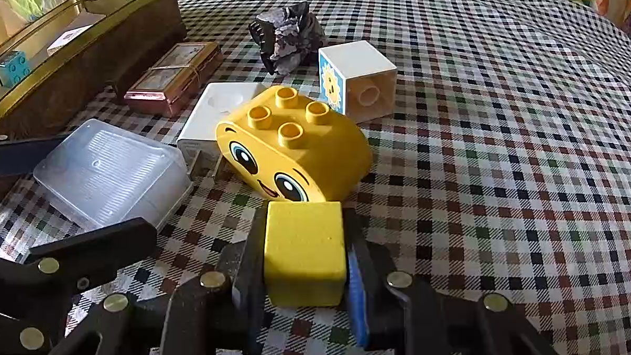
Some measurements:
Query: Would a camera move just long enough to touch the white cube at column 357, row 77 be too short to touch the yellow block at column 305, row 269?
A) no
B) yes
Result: A) no
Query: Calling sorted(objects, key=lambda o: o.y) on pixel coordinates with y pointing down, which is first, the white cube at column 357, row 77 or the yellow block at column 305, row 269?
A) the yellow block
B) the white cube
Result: B) the white cube
